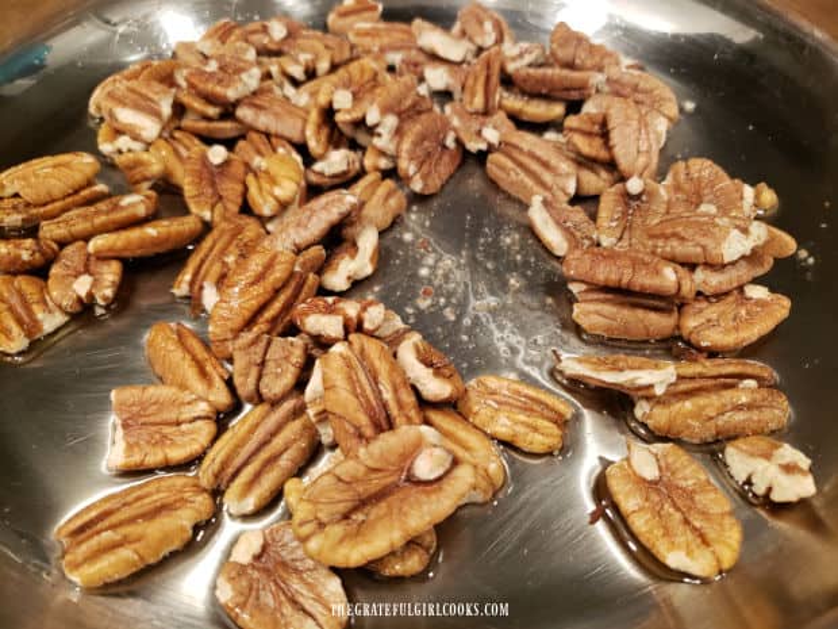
I need the width of the pecan half at (x=380, y=497). A rough figure will do.
17 mm
Quick one: depth of the pecan half at (x=380, y=497)? A rough figure will do.
Depth: 170 mm.
